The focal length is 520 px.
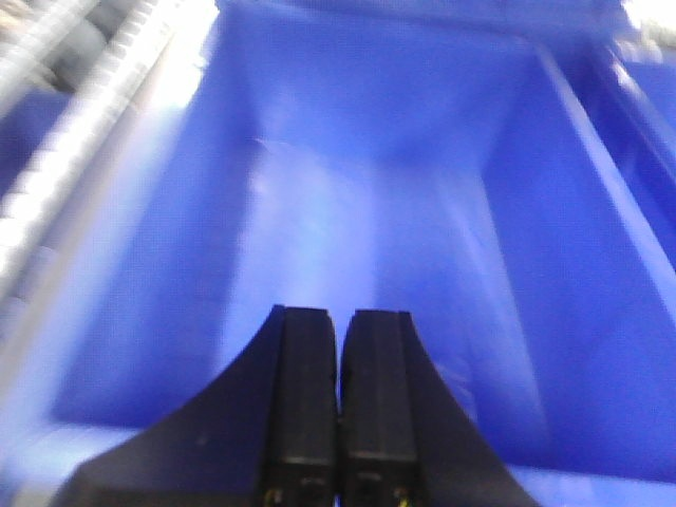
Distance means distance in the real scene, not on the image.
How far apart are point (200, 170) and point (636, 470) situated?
38.5 cm

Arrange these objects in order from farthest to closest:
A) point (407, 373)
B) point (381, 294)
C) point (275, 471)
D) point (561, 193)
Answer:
point (381, 294), point (561, 193), point (407, 373), point (275, 471)

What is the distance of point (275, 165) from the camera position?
2.038 feet

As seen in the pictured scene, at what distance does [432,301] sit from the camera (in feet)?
1.654

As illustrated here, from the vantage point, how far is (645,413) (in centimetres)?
31.3

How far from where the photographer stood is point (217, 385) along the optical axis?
88 mm

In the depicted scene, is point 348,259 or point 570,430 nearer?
point 570,430

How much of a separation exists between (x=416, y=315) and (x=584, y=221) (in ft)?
0.544

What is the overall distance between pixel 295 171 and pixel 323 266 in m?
0.147

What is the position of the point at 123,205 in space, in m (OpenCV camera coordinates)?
(-0.120, -0.014, 0.312)

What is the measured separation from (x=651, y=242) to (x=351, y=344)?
32.2cm

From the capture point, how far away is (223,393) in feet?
0.280

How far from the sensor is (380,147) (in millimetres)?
634

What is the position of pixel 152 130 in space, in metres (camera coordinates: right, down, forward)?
(-0.121, -0.070, 0.368)

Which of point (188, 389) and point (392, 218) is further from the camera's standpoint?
point (392, 218)

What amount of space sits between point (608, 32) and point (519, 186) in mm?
198

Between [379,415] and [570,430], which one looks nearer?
[379,415]

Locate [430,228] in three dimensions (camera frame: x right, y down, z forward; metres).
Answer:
(0.116, -0.001, 0.574)

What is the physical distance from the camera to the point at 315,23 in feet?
1.764

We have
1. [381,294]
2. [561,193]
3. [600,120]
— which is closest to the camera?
[561,193]

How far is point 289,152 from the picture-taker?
25.18 inches

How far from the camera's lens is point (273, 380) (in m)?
0.089

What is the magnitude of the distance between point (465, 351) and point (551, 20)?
363mm
